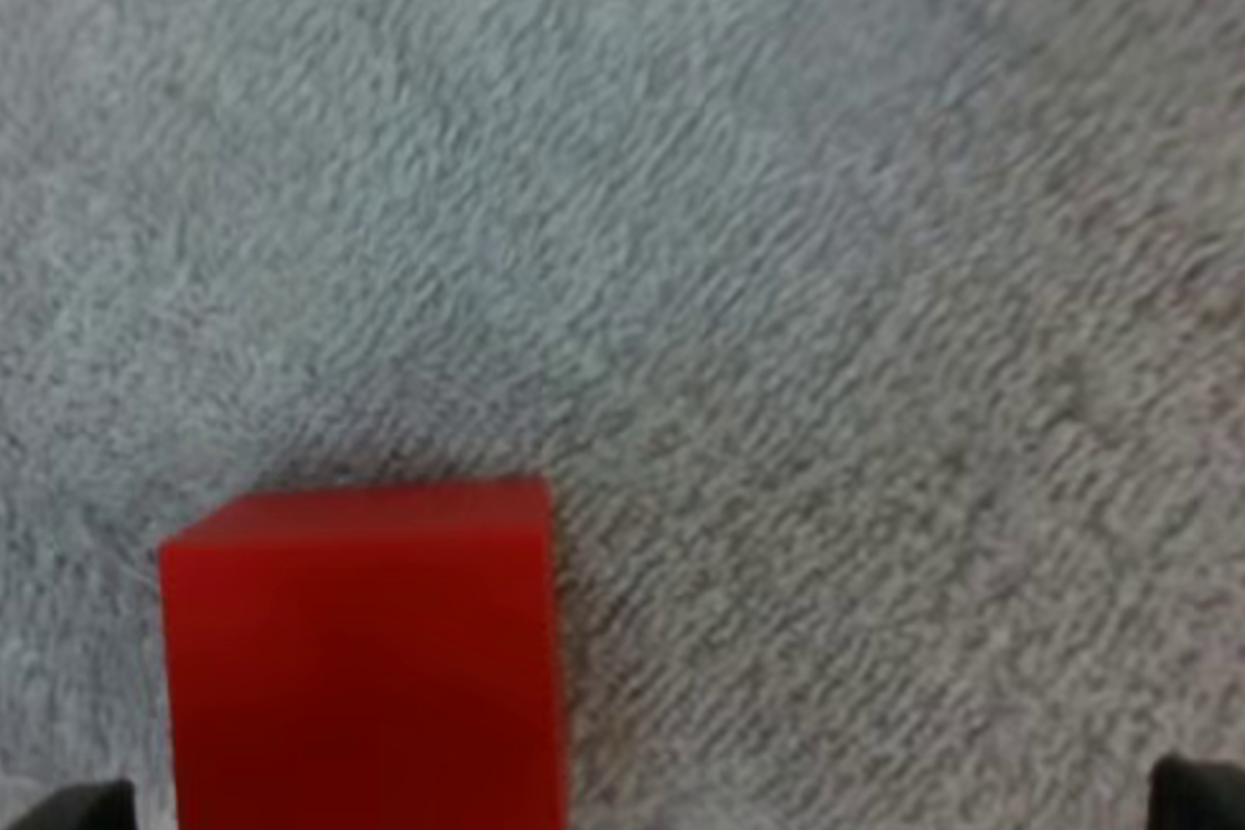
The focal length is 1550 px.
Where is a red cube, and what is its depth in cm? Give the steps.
Location: (365, 635)
Edges: (171, 709), (557, 686)
Size in the image = √((557 − 171)² + (709 − 686)²) = 387 px
Physical size ≈ 3.8 cm
Depth = focal length × physical size ÷ size in the image = 1550 × 3.8 ÷ 387 = 15.2 cm
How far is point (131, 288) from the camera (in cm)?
18.6
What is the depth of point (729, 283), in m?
0.189
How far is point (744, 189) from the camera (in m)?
0.188
